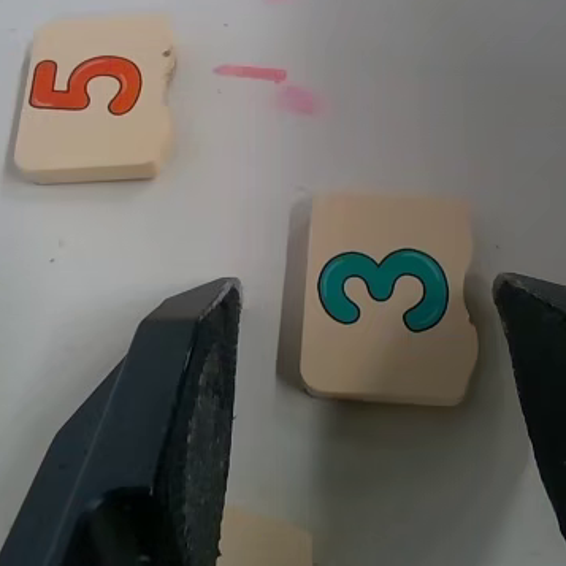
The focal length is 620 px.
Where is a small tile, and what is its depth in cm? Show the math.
Location: (95, 118)
Opposite edges: (22, 99), (165, 99)
Span in the image = 165 - 22 = 143 px
Physical span ≈ 2.7 cm
Depth = focal length · physical span / span in the image = 620 · 2.7 / 143 = 11.7 cm
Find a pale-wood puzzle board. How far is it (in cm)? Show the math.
Location: (387, 332)
Opposite edges: (386, 402), (397, 196)
Span in the image = √((397 - 386)² + (402 - 196)²) = 206 px
Physical span ≈ 3.5 cm
Depth = focal length · physical span / span in the image = 620 · 3.5 / 206 = 10.5 cm
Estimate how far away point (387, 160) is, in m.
0.117
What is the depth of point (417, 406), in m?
0.097
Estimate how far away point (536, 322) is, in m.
0.082
